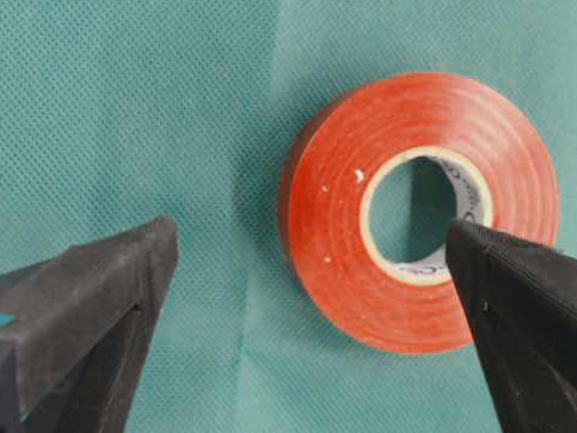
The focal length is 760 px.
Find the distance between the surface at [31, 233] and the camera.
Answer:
Approximately 200 millimetres.
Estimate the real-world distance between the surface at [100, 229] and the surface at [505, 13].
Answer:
Approximately 129 millimetres.
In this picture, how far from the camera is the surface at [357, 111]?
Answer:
Approximately 194 millimetres.
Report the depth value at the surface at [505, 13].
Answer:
Approximately 217 millimetres.
